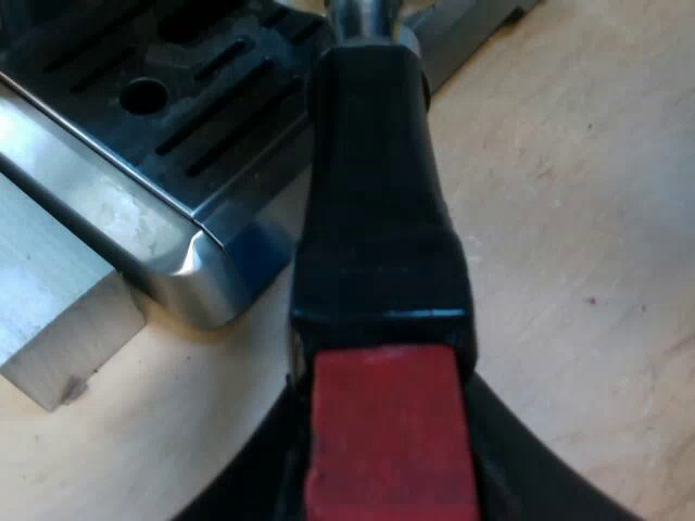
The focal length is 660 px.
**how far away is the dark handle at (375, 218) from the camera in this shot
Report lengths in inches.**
It's about 4.1 in away.

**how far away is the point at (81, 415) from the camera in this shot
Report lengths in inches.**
It's about 10.3 in away.

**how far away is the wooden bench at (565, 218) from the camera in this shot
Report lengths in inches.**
It's about 12.6 in away.

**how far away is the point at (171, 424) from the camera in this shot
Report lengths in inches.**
It's about 10.3 in away.

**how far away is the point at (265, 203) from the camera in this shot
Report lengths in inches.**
It's about 10.0 in away.

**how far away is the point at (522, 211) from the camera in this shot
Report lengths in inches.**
It's about 12.7 in away.

